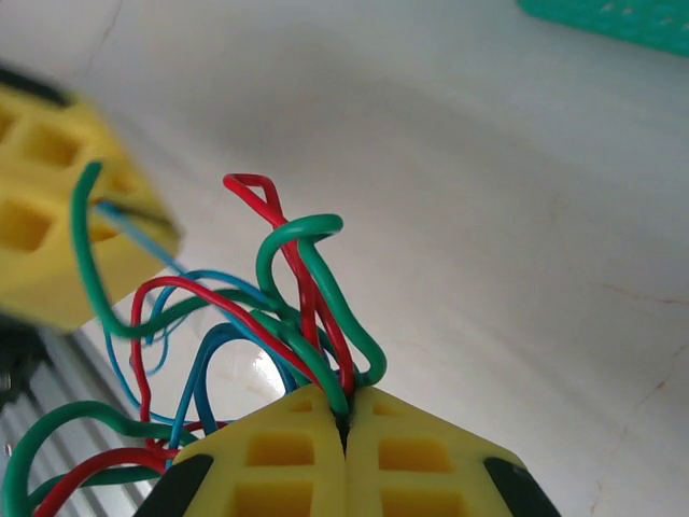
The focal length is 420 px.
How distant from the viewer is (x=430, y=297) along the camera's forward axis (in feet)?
0.70

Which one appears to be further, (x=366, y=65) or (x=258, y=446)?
(x=366, y=65)

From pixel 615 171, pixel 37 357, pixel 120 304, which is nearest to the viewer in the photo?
pixel 615 171

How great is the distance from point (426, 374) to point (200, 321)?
0.14 meters

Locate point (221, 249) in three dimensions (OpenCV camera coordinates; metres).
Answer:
(-0.078, -0.006, 0.271)

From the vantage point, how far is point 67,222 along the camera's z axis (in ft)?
0.30

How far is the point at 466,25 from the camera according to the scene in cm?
23.2

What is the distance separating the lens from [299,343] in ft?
0.29

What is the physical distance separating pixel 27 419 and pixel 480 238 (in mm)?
350

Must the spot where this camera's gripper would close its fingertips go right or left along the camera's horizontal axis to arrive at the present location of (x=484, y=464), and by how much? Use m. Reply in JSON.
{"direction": "right", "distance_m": 0.020}

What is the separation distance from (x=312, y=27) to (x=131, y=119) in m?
0.16

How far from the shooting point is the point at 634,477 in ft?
0.55

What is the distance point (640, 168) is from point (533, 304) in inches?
2.99

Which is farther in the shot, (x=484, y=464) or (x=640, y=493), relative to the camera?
(x=640, y=493)

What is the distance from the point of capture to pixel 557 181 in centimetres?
19.9

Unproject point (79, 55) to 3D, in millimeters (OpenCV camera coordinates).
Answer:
(-236, -182, 374)

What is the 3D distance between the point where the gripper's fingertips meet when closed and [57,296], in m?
0.07

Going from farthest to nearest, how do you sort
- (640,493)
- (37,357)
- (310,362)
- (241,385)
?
(37,357)
(241,385)
(640,493)
(310,362)

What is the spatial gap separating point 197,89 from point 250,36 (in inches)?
2.12

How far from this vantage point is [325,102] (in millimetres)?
260

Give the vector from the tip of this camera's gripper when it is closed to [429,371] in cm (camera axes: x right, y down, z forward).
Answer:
(4.1, 2.1, 11.3)

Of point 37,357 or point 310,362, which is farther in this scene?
point 37,357

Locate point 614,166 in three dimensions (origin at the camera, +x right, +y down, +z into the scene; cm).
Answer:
(12.4, -4.2, 19.1)

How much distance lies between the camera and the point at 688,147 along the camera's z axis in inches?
7.11

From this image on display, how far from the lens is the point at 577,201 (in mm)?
194

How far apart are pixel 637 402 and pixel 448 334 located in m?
0.08

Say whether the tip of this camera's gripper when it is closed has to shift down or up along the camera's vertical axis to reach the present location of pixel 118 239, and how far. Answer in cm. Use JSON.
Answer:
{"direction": "up", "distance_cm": 3.8}
